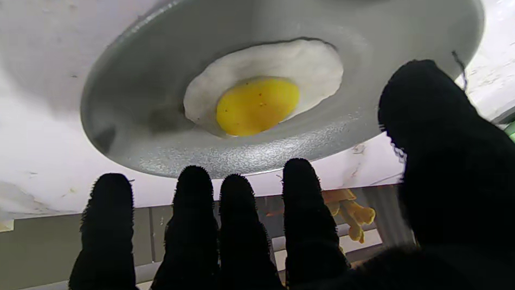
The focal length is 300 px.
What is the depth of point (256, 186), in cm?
32.9
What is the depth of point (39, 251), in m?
0.321
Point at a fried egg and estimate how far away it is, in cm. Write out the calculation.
Position in the image: (269, 81)
Edges: (185, 113), (340, 61)
Size in the image = √((340 - 185)² + (113 - 61)²) = 163 px
Physical size ≈ 7.9 cm
Depth = focal length × physical size / size in the image = 300 × 7.9 / 163 = 14.5 cm
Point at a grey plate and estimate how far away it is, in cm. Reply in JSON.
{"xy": [387, 6], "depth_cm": 11.4}
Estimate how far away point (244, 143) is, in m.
0.199
